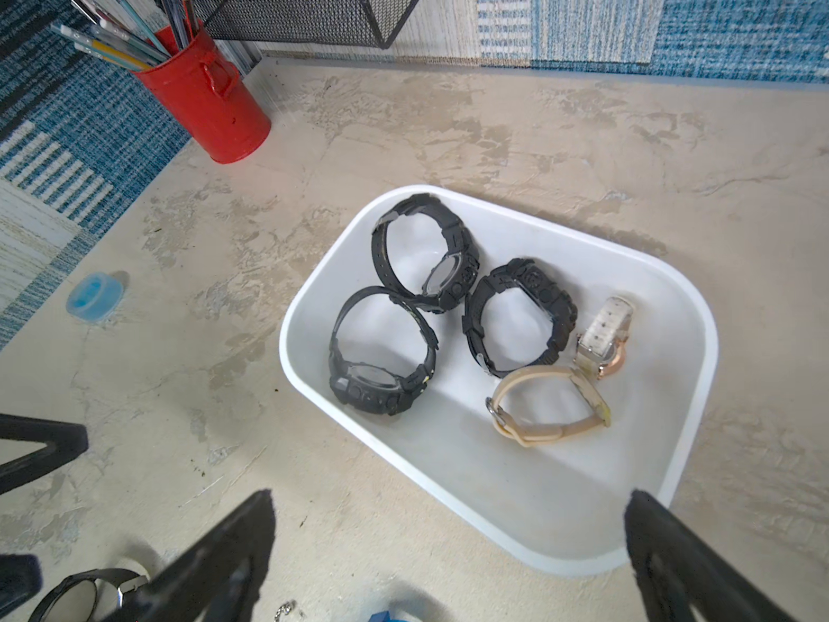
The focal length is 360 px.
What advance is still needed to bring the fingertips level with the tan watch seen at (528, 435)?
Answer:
About 112 millimetres.
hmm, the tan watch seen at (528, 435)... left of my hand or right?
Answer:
Right.
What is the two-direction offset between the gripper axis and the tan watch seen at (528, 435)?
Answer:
49 millimetres to the right; 80 millimetres down.
